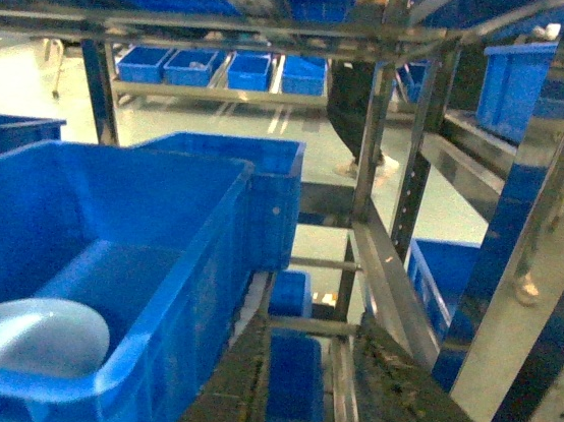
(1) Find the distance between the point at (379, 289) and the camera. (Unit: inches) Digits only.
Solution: 24.5
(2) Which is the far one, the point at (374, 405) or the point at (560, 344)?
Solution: point at (560, 344)
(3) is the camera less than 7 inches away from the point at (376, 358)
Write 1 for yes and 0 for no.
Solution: 1
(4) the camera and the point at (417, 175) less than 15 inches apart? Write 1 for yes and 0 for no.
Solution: 0
